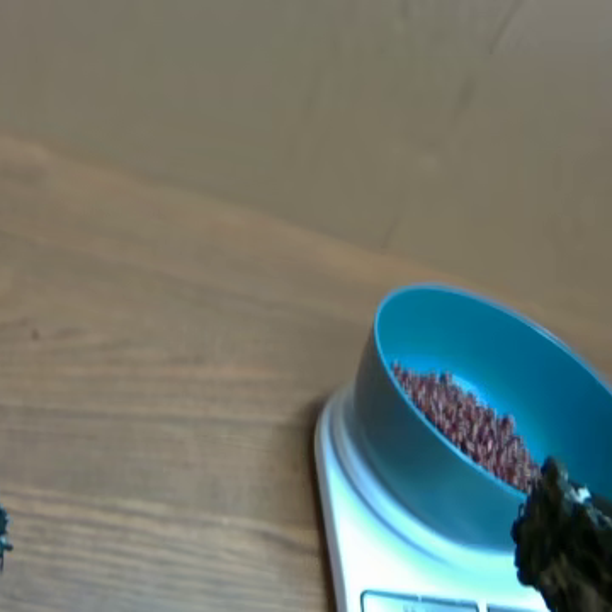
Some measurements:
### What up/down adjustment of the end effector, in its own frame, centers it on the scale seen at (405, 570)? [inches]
The gripper should go 6.7 inches down.

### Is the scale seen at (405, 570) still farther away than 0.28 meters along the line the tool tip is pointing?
No

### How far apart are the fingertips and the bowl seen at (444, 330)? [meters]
roughly 0.304 meters

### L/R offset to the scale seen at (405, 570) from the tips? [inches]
Just about 2.6 inches to the right.

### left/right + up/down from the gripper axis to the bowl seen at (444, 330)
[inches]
Go 4.5 inches to the right and 4.2 inches down.

